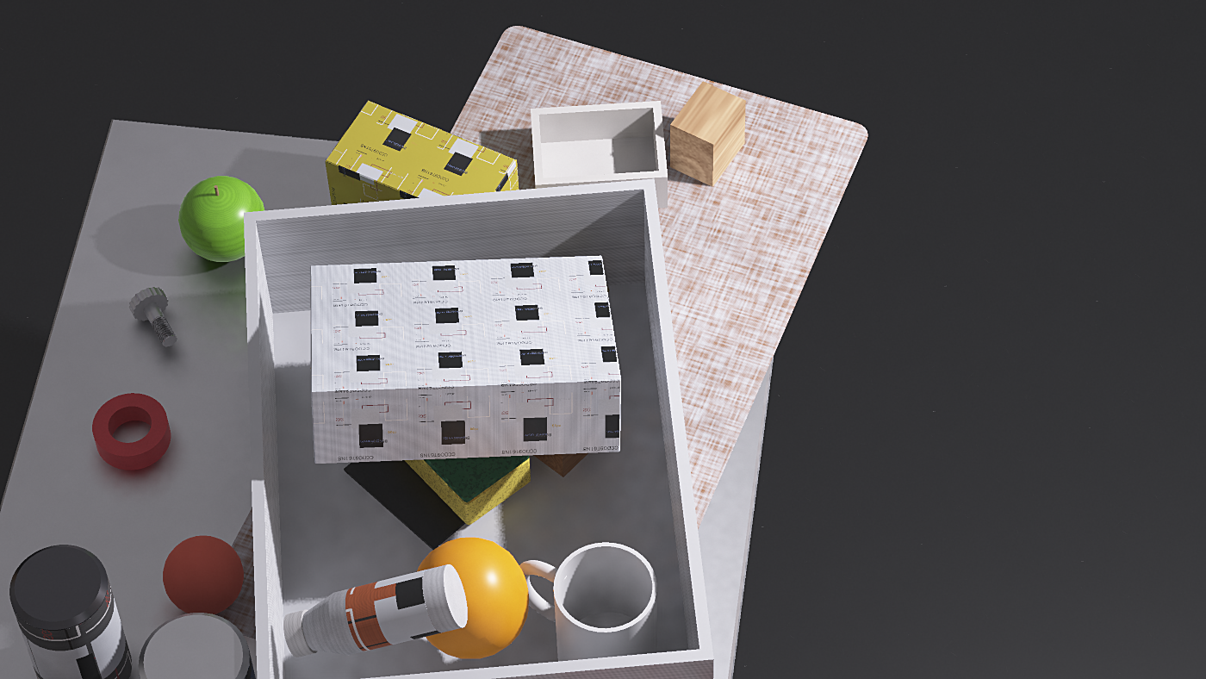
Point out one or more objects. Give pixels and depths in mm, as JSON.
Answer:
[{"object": "mug", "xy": [599, 602], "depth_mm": 2182}, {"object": "block", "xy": [707, 133], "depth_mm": 2377}]

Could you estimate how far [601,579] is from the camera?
2.156 meters

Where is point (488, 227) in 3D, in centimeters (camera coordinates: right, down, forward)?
(-8.4, -8.3, 228.6)

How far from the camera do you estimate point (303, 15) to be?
3.448m

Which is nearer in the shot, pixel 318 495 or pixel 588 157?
pixel 318 495

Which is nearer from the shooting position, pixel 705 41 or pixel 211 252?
pixel 211 252

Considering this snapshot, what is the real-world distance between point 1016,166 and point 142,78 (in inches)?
37.55

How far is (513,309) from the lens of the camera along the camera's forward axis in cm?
217.3

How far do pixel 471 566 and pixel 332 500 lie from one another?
202 millimetres

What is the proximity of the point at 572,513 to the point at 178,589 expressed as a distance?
0.948 feet

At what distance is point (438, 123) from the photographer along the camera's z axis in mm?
3357

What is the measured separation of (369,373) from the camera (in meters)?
2.105

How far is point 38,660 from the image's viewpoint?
2115 millimetres

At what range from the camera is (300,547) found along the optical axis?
87.92 inches

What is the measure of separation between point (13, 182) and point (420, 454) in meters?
1.326

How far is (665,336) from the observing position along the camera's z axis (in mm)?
2190

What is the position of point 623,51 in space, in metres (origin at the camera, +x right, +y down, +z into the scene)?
(0.022, -0.316, 3.410)

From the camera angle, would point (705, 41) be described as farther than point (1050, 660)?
Yes
